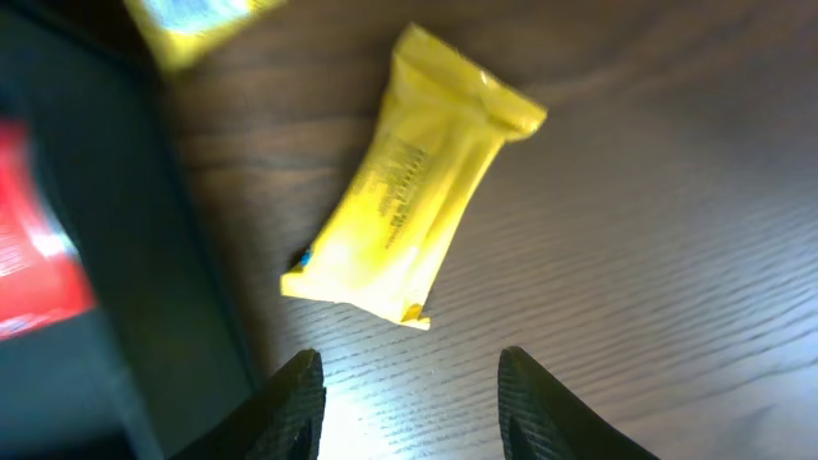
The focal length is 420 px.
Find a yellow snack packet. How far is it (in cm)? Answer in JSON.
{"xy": [453, 114], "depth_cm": 16.5}
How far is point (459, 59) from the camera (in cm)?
17.2
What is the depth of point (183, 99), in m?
0.173
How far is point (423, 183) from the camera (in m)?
0.162
